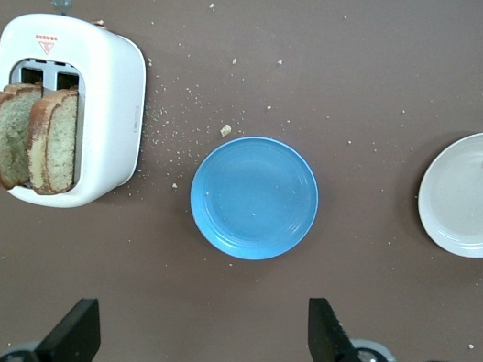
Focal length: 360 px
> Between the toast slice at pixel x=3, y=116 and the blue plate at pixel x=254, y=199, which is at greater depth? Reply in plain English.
Between the blue plate at pixel x=254, y=199 and the toast slice at pixel x=3, y=116, the one that lies farther from the camera is the blue plate.
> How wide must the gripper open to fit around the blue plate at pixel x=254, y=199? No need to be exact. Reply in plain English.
Measured across, the blue plate at pixel x=254, y=199 comes to 20 cm.
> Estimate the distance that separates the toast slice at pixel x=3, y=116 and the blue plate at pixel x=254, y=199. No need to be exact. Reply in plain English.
Measured point to point, the toast slice at pixel x=3, y=116 and the blue plate at pixel x=254, y=199 are 36 cm apart.
